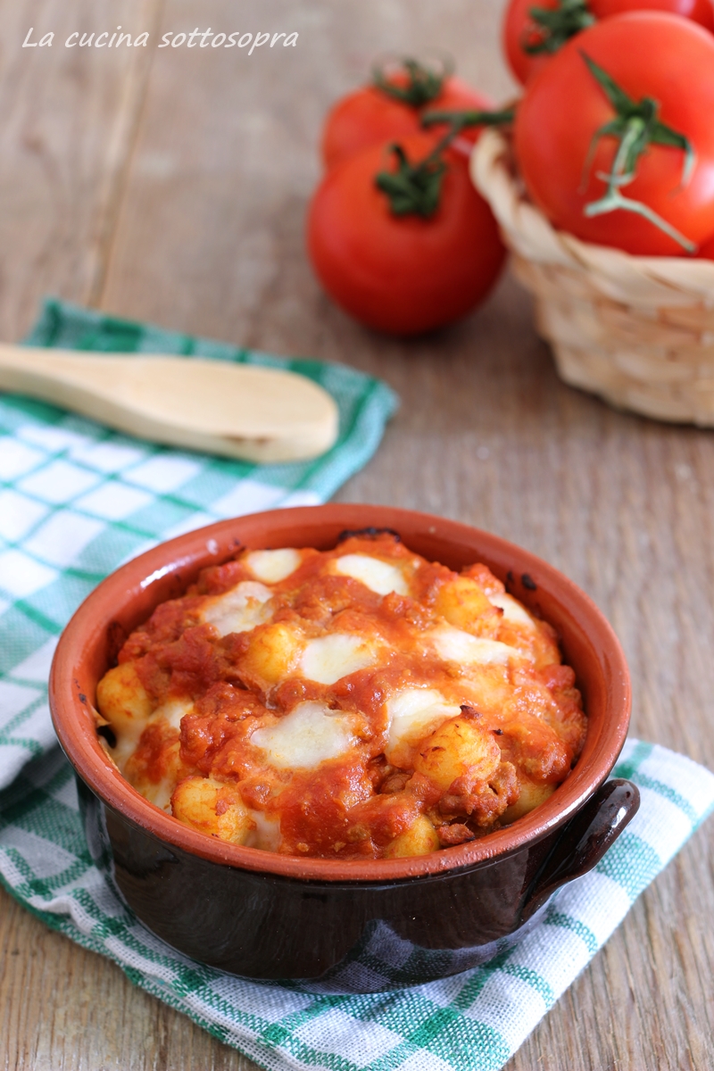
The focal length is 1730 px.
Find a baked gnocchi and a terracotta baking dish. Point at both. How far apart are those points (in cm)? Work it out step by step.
Baked gnocchi: at (344, 702), depth ≈ 42.9 cm
Terracotta baking dish: at (337, 894), depth ≈ 39.5 cm
Difference in the image plane ≈ 4.0 cm
Depth difference = 42.9 - 39.5 = 3.4 cm
Distance = √(difference in the image plane² + depth difference²) = √(4.0² + 3.4²) = 5.2 cm
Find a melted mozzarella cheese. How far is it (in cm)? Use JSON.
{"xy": [305, 737], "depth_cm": 42.5}
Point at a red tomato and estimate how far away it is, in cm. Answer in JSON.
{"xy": [402, 245], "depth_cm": 69.1}
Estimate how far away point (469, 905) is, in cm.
40.9
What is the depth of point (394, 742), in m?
0.425
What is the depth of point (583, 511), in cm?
63.8
